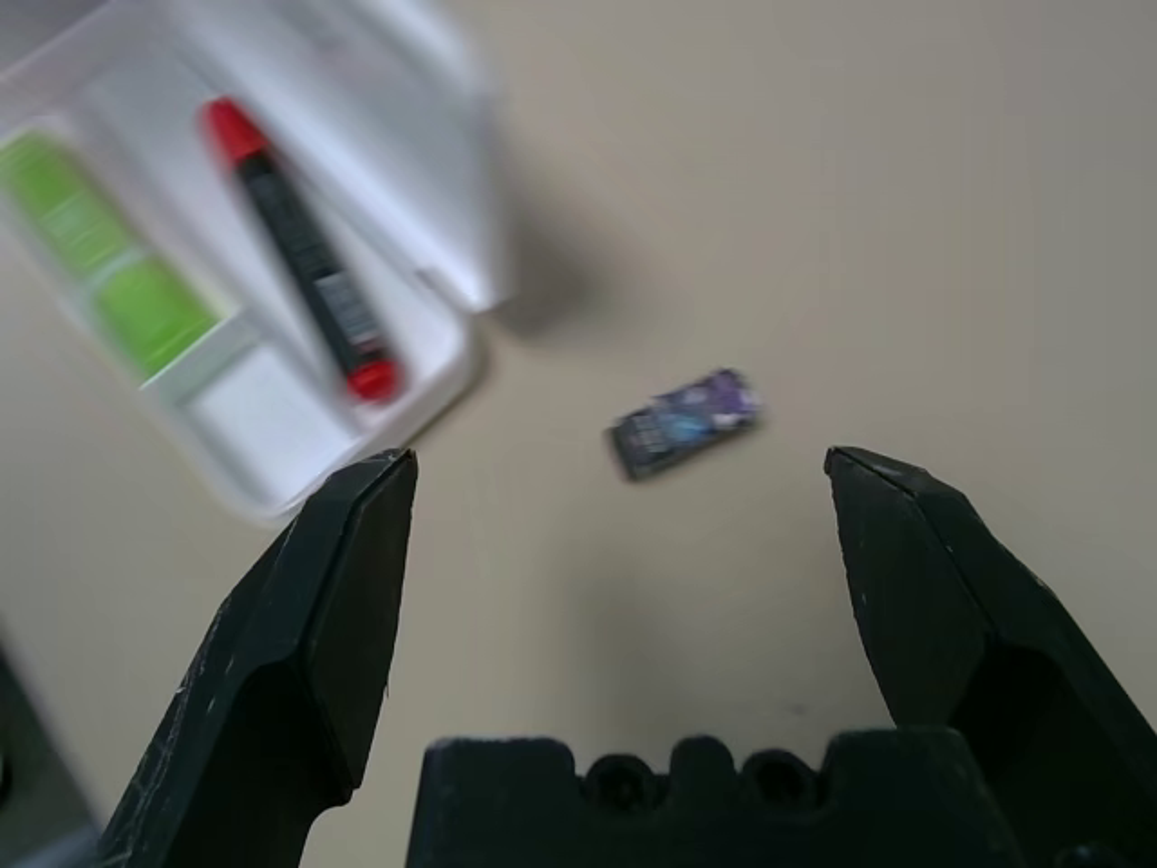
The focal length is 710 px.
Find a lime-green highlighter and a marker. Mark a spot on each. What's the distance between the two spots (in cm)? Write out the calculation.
Lime-green highlighter: at (141, 306), depth: about 22.3 cm
Marker: at (344, 317), depth: about 21.6 cm
Gap in the image plane: about 6.7 cm
Depth gap = 22.3 - 21.6 = 0.7 cm
Straight-line distance = sqrt(gap in the image plane^2 + depth gap^2) = sqrt(6.7^2 + 0.7^2) = 6.7 cm
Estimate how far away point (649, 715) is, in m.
0.190
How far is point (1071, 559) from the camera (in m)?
0.194
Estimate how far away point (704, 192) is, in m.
0.238
